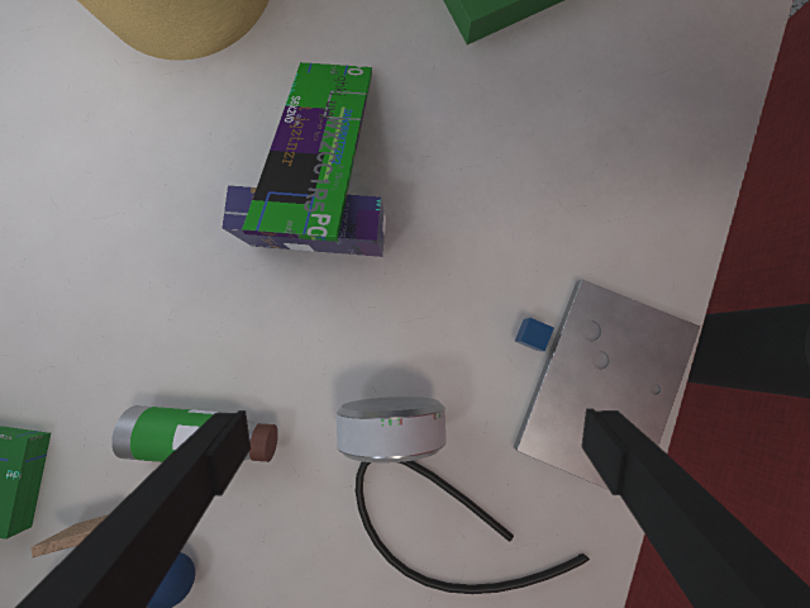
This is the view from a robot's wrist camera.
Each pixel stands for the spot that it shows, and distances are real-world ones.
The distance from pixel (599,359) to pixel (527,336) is 6.9 cm.
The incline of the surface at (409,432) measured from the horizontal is 20 degrees.
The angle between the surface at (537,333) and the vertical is 90 degrees.
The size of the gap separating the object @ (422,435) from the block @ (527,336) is 8.6 cm.
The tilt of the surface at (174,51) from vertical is 6 degrees.
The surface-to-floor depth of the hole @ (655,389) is 0.3 cm.
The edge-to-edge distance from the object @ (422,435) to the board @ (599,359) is 6.8 cm.
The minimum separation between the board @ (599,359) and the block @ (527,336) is 1.0 cm.
